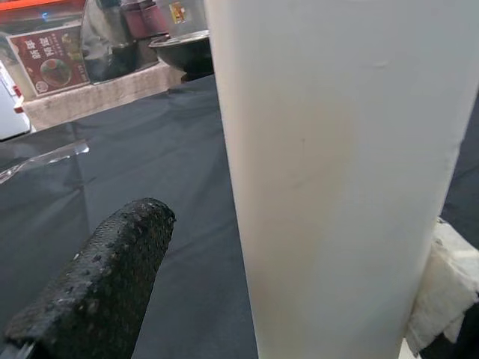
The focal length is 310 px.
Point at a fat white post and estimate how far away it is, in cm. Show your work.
Position in the image: (337, 172)
Edge pixels: (231, 179), (450, 179)
Span in the image = 450 - 231 = 219 px
True span ≈ 4.5 cm
Distance = focal length × true span / span in the image = 310 × 4.5 / 219 = 6.4 cm
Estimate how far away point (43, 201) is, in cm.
35.4
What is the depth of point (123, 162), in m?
0.410
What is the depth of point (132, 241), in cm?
7.3
